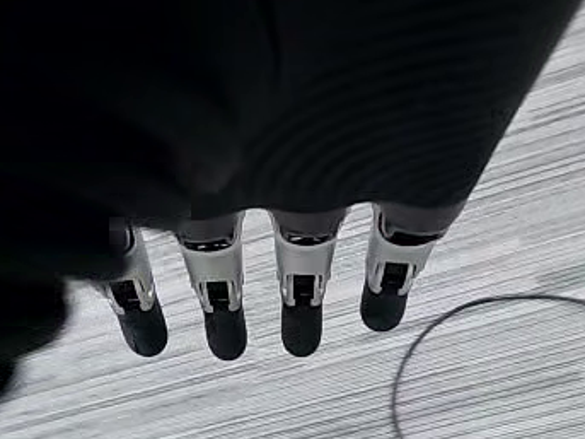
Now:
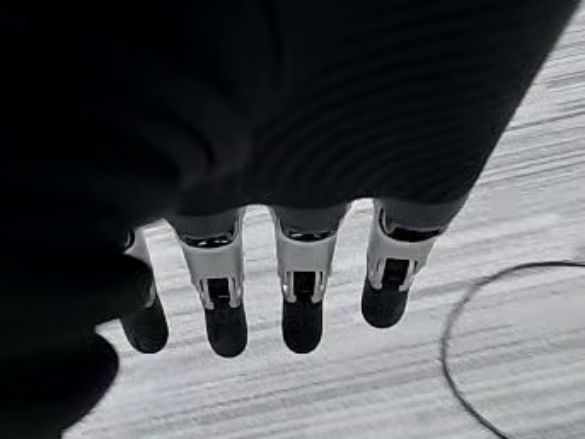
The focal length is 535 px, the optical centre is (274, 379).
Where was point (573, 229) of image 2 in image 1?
[537, 256]
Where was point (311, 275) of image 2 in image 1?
on the gripper
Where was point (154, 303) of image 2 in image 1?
on the gripper
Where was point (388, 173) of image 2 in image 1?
on the gripper
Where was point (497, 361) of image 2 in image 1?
[445, 410]
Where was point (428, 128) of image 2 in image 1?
on the gripper
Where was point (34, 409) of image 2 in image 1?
on the gripper
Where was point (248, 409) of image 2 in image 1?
out of view
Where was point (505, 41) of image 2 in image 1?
on the gripper
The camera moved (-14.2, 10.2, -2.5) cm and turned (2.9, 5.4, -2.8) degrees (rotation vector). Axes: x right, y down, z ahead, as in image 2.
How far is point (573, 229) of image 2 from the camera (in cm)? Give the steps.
Same point in image 1: (537, 256)
Lens distortion: small
With the camera's turn undone = (537, 256) rotated by (-2.9, -5.4, 2.8) degrees = (480, 300)
Disparity in x = 480 − 573 = -93 px
Pixels from centre = 480 − 274 = 206 px
Depth = (focal length × move right − pixels from centre × move ahead) / disparity = (535 × (-14.2) − 206 × (-2.5)) / (-93) = (-7597 − (-515)) / (-93) = -7082 / (-93) = 76.2 cm
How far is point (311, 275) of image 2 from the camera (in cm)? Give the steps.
Same point in image 1: it moves with the camera, so can't triangulate
Depth ≈ 14.5 cm
